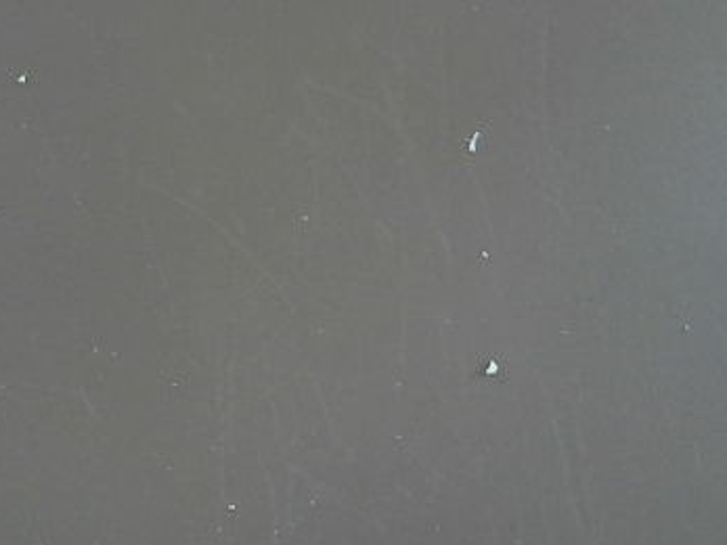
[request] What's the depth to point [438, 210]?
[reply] Depth: 30.5 centimetres.
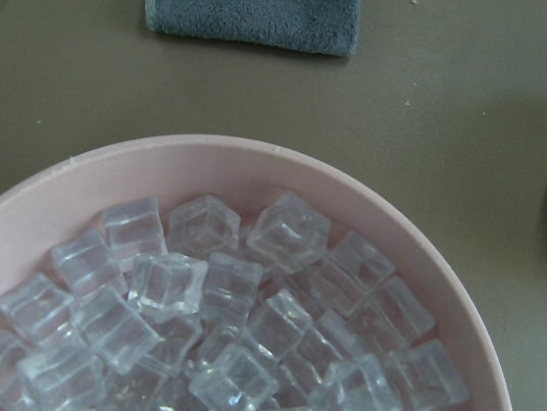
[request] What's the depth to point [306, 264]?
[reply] Depth: 18.1 centimetres.
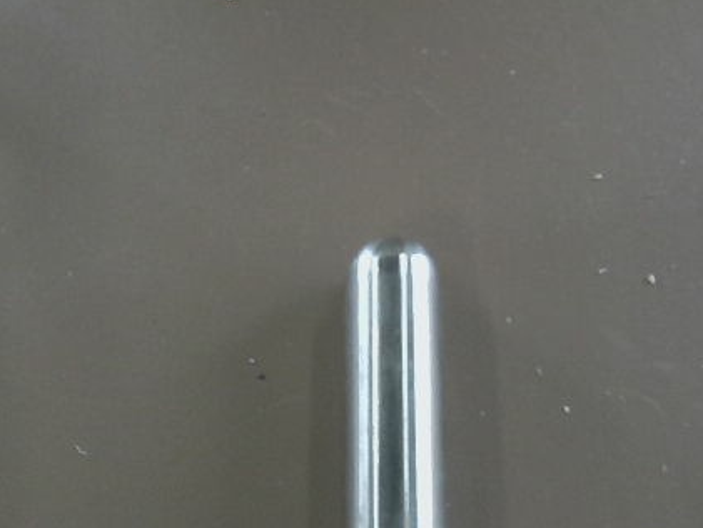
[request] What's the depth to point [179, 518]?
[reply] Depth: 19.7 centimetres.
